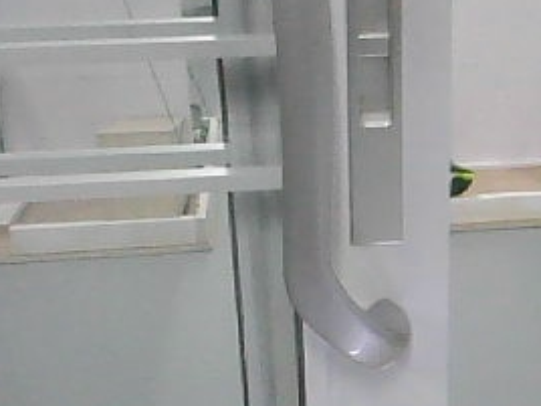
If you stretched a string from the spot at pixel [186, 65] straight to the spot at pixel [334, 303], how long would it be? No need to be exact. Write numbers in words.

Fourteen centimetres.

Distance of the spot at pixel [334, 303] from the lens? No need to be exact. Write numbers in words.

Forty-six centimetres.

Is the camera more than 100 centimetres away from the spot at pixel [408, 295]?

No.

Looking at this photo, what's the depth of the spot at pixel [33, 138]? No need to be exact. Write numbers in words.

Fifty-two centimetres.

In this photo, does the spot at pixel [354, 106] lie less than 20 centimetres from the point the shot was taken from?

No.

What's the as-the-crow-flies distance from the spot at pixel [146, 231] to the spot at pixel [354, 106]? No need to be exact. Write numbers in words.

Thirteen centimetres.

